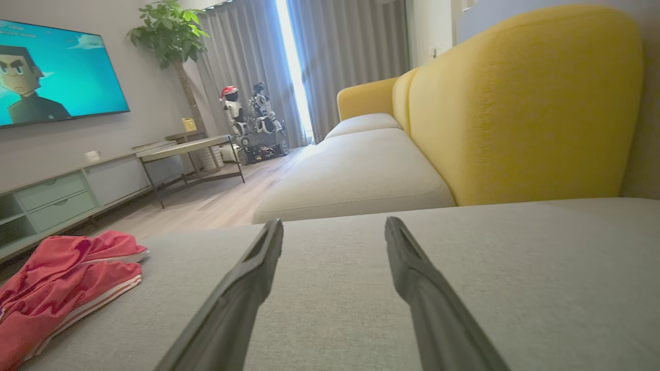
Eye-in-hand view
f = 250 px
Give the pixel coordinates of the garment.

(62,283)

Do you have the TV in sight?

Yes

What's the depth of pixel (60,87) in this frame?

Approximately 1.90 metres

Is the camera closer to pixel (100,129) than to pixel (335,146)?

No

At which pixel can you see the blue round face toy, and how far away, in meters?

No blue round face toy in view, so I can't say.

